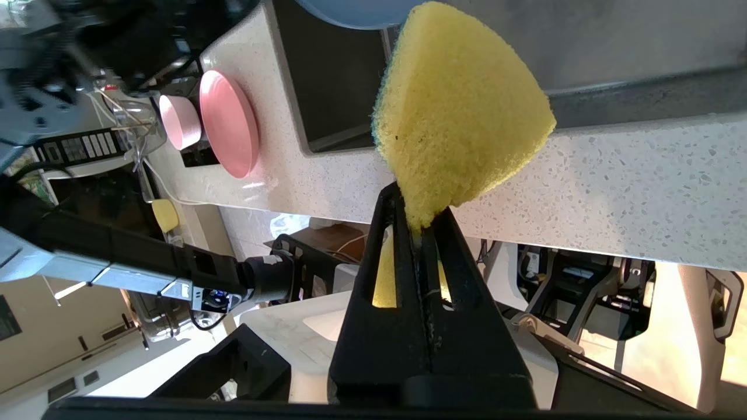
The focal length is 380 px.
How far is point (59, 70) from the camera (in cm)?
27.1
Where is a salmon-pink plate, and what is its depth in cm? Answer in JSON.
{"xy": [229, 132], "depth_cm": 72.3}
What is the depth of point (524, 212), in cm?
34.3
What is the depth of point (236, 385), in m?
0.358
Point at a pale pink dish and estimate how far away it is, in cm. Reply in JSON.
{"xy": [177, 121], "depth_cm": 81.2}
